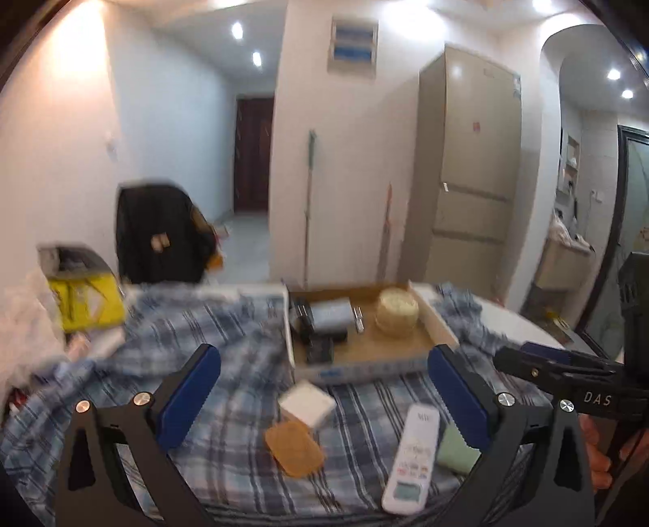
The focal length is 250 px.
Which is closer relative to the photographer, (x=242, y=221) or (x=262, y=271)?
(x=262, y=271)

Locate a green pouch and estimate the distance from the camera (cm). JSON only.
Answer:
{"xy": [454, 450], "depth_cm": 19.5}

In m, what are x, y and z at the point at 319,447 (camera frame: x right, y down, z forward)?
(-0.006, 0.171, 0.202)

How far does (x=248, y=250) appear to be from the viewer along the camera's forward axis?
2753 millimetres

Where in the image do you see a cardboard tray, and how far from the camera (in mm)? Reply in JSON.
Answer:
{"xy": [365, 365], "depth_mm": 292}

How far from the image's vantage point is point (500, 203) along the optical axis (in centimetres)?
110.9

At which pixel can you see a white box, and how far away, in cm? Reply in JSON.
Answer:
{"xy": [307, 404], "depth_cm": 24.7}

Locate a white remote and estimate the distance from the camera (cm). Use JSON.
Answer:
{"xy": [411, 454], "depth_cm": 19.2}

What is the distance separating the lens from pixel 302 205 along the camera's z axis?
1627 millimetres

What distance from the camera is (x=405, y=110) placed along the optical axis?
4.411ft

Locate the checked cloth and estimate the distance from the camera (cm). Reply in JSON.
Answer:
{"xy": [227, 337], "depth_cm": 35.9}

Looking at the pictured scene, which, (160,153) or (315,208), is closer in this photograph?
(315,208)

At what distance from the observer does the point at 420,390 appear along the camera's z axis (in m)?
0.29

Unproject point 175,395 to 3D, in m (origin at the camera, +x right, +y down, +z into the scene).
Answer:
(-0.051, 0.042, 0.066)

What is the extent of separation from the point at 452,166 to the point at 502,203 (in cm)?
39.7

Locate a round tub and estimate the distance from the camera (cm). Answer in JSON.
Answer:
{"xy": [396, 312], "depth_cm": 37.6}

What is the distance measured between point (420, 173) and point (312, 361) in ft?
4.68

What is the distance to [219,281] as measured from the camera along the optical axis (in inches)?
80.56

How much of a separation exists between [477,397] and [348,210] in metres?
1.65

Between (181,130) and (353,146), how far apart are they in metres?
2.06

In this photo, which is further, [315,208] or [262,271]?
[262,271]

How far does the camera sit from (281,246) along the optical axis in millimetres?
1751

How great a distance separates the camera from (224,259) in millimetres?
2489
